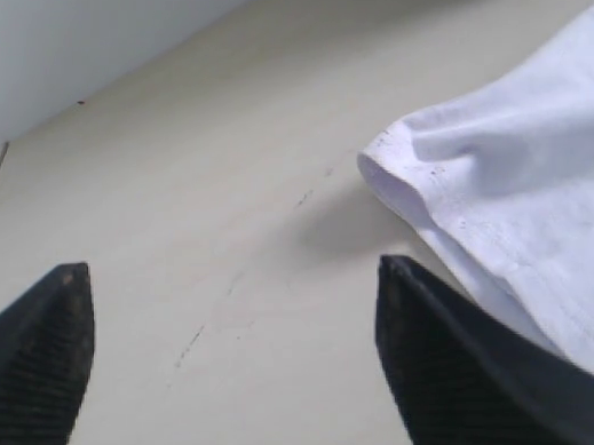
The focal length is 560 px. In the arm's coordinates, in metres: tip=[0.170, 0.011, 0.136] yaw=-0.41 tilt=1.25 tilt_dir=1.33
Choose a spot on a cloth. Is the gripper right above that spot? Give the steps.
Cloth: pixel (485, 169)
Going straight down, the gripper lands: below the image
Gap right in the image ≈ 0.075 m
Gap up in the image ≈ 0.162 m
Image right, in the arm's axes = (cos(yaw), sin(yaw)) = (cos(-0.41), sin(-0.41)) = (0.917, -0.399)
Image up, in the arm's axes = (-sin(yaw), cos(yaw)) = (0.399, 0.917)
Move = gap right × image right + gap up × image up = 0.075 × (0.917, -0.399) + 0.162 × (0.399, 0.917) = (0.133, 0.119) m
Target = tip + move = (0.170, 0.011) + (0.133, 0.119) = (0.303, 0.130) m
Length of the move = √(0.133² + 0.119²) = 0.178 m
Lined up (within 0.02 m)? 0.178 ≥ 0.02, so no
